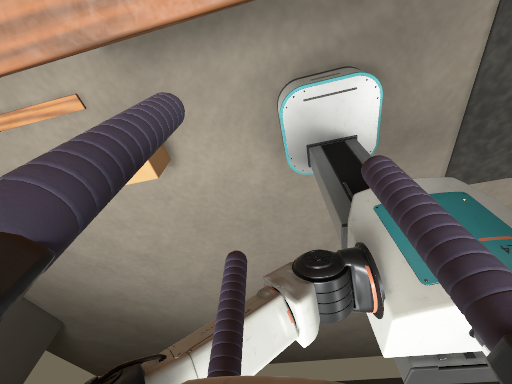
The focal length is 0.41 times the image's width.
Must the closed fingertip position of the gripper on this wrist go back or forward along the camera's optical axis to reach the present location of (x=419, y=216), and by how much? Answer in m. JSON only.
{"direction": "back", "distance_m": 0.058}

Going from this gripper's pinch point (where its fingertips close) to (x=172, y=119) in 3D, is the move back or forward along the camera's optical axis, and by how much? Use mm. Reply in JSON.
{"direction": "back", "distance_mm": 47}

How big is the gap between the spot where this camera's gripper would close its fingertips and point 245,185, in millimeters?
1547

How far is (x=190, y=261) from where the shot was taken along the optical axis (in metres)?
2.231

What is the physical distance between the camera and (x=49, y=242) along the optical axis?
0.039m

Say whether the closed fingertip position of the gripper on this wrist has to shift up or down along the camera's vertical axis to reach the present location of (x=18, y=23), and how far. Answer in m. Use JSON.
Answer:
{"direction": "up", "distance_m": 0.324}

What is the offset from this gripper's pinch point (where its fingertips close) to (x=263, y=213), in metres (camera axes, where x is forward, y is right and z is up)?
(1.707, 0.059, -0.182)

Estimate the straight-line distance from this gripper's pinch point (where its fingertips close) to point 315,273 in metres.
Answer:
0.314

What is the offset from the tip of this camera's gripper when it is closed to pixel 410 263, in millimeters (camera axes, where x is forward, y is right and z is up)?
(239, 259, -125)

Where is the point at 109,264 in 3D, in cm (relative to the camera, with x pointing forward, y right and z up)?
(227.0, -148.7, -73.6)

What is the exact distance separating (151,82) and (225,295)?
56.86 inches

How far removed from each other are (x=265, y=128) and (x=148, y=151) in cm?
141.0

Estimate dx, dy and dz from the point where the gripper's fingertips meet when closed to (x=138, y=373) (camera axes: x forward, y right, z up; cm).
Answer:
(13.0, -14.6, -22.4)

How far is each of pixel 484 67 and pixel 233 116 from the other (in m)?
1.392

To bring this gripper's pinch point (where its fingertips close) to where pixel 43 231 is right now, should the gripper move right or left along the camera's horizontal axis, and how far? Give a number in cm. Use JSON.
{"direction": "left", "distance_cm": 3.9}

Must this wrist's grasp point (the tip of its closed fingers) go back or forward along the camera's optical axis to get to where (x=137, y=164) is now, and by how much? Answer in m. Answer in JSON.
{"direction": "back", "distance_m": 0.074}

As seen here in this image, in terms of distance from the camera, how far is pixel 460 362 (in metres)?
0.411

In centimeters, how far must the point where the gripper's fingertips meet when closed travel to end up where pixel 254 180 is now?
151.9

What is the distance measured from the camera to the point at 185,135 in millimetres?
1456

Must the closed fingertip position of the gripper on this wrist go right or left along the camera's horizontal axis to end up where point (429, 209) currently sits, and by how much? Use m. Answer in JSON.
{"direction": "right", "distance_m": 0.061}
